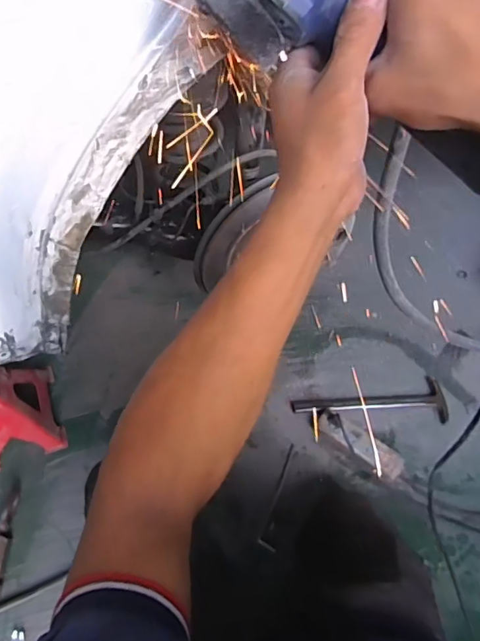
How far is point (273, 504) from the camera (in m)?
0.953
